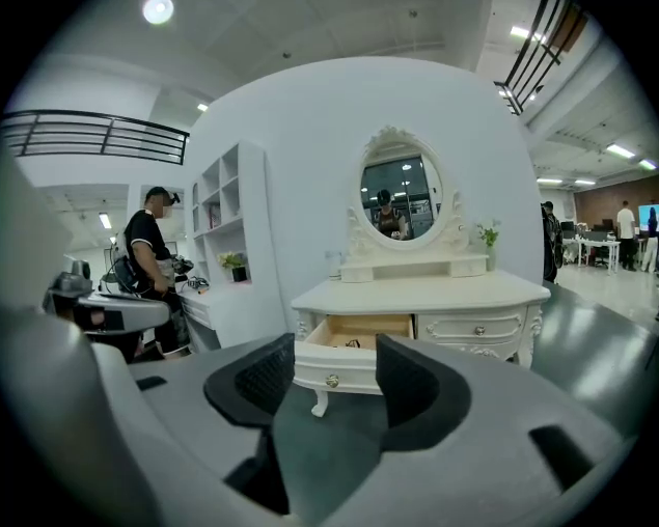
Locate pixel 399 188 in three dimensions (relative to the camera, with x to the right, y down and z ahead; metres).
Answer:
(0.401, -0.432, 0.797)

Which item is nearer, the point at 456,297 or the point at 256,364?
the point at 256,364

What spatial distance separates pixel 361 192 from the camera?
0.873m

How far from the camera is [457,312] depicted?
394 mm

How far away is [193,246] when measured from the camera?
1.464m

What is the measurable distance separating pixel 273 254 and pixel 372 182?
91.5 centimetres

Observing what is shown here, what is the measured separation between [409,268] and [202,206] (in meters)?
1.863

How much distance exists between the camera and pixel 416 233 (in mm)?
793

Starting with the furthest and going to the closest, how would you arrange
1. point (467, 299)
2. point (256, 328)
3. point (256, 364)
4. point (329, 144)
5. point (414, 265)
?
point (256, 328), point (329, 144), point (414, 265), point (467, 299), point (256, 364)

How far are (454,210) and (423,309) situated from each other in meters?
0.584

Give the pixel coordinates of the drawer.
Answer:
(337, 371)

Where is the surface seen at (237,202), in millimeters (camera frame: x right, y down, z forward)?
(-804, -522, 1185)

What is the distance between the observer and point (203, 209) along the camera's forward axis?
4.188 feet

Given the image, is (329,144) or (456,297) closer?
(456,297)

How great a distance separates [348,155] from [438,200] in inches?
24.06

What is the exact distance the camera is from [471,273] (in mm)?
567

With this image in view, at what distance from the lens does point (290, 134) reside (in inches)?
39.64

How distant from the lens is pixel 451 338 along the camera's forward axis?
1.352 feet
